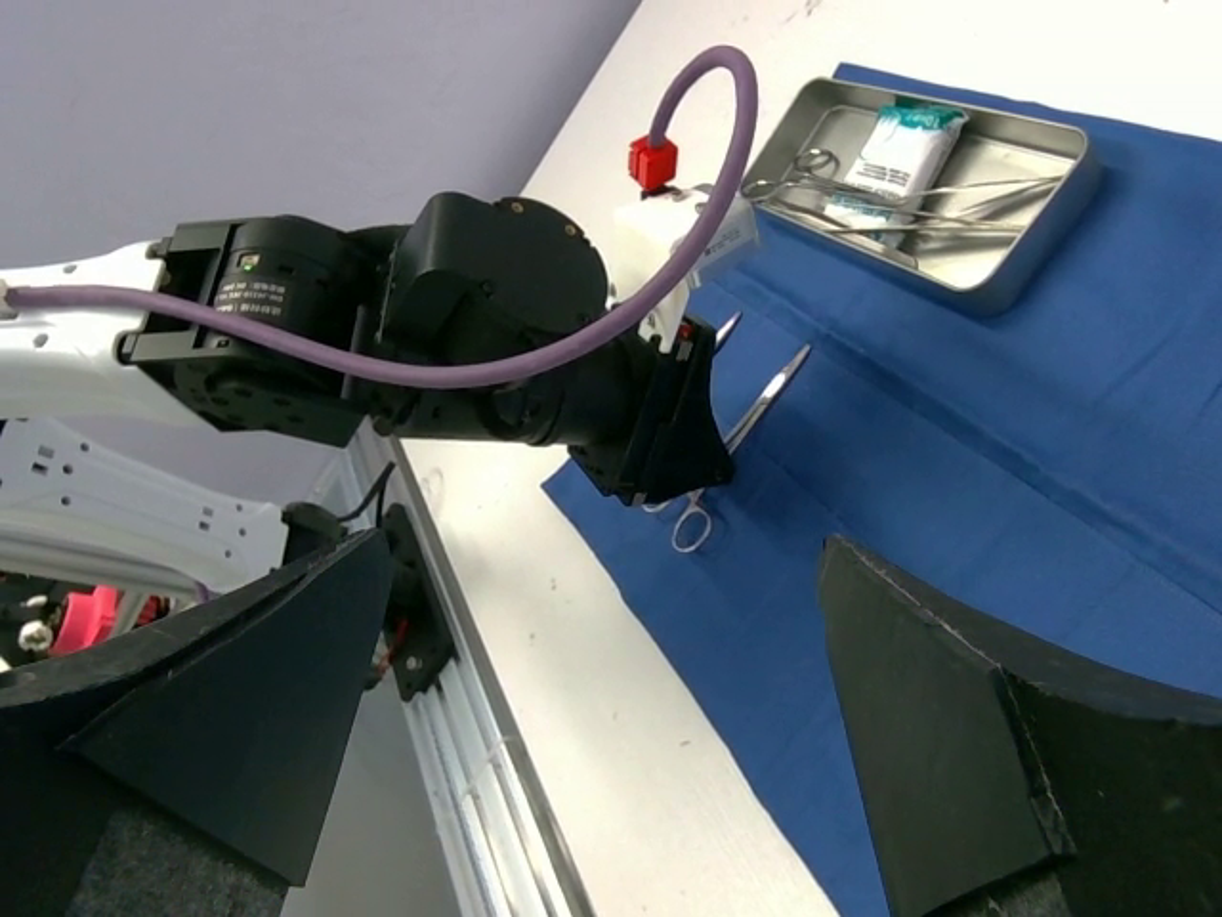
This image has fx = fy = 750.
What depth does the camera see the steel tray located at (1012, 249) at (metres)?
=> 0.342 m.
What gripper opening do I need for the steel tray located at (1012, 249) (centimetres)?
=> 9.0 cm.
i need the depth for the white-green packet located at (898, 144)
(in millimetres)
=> 410 mm.
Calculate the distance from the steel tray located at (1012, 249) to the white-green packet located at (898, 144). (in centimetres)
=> 10.6 cm.
